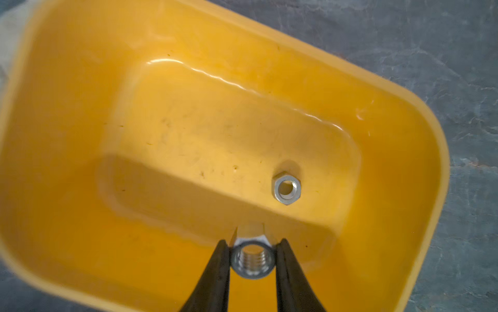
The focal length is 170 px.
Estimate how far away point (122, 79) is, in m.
0.14
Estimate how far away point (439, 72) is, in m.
0.17
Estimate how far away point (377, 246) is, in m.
0.13
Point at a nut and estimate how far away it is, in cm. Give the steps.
Position in the image: (282, 178)
Endpoints: (272, 181), (300, 196)
Size in pixels = sqrt((300 - 272)^2 + (196 - 181)^2) = 32 px
Actual size: about 2.7 cm
Depth = focal length * actual size / size in pixels = 170 * 2.7 / 32 = 14.3 cm
